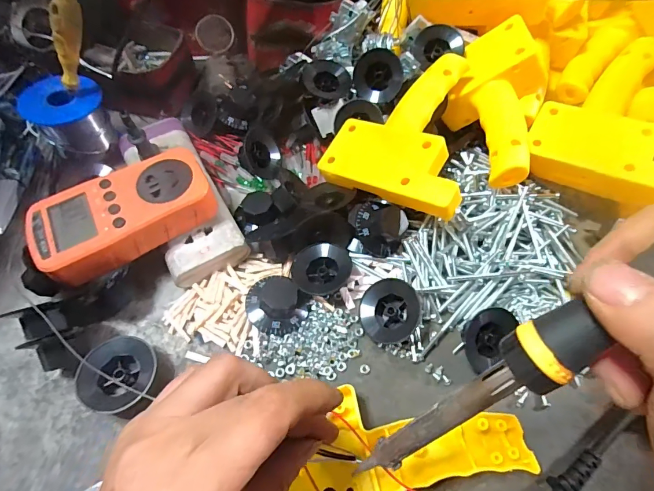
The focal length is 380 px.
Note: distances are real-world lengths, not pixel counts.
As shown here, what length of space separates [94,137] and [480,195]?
1.210 ft

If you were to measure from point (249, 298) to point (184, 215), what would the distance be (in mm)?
81

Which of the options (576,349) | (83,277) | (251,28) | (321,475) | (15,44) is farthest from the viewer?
(251,28)

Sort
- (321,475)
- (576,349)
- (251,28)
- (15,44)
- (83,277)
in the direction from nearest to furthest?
(576,349)
(321,475)
(83,277)
(15,44)
(251,28)

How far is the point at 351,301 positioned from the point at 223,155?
0.639ft

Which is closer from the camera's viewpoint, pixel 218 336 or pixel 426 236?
pixel 218 336

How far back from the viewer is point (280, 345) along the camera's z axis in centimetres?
29.3

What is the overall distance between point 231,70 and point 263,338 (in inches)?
13.27

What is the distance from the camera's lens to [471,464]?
234mm

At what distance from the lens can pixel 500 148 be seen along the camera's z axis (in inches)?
12.69

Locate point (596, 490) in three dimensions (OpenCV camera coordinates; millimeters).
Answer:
(176, 160, 252)

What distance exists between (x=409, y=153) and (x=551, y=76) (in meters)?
0.22

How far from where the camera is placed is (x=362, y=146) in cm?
33.2

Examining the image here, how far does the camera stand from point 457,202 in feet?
0.93

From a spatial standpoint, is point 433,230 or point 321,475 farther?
point 433,230

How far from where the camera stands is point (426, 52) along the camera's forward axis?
0.38 meters

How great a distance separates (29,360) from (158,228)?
0.13 metres

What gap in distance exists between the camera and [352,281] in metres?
0.32

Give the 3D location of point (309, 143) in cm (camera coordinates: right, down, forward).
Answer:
(-1.8, -10.7, 40.1)

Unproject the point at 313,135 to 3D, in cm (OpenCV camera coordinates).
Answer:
(-1.4, -11.7, 40.3)

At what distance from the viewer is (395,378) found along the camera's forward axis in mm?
289

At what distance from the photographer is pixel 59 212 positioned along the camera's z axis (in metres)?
0.29
